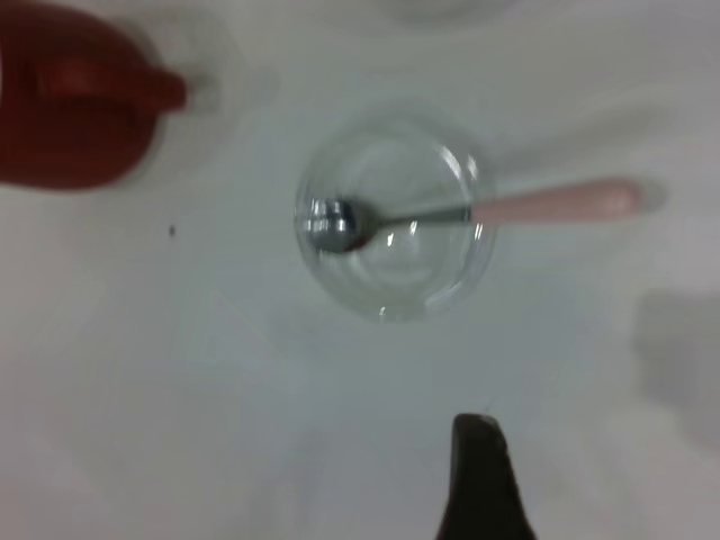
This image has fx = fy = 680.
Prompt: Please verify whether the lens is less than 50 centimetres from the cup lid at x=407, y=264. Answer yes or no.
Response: yes

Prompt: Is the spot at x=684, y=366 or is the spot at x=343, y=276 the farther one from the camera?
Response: the spot at x=343, y=276

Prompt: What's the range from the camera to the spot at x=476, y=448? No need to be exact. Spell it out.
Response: eleven centimetres

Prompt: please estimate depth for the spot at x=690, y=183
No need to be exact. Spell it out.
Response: twenty-four centimetres

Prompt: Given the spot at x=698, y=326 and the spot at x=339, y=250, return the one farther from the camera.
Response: the spot at x=339, y=250

